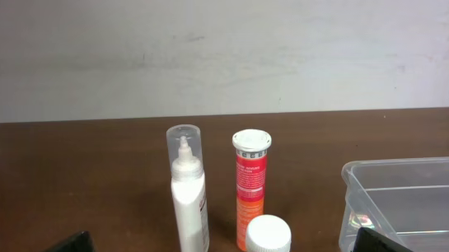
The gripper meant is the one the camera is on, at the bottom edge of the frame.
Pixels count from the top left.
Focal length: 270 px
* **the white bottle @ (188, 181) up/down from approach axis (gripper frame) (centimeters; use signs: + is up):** -6.2
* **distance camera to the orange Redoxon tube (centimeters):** 23.5
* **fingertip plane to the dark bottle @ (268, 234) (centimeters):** 6.2
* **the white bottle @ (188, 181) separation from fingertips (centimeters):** 15.2
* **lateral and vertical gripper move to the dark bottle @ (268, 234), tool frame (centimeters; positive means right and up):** [2.9, -5.5]
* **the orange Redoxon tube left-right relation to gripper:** right
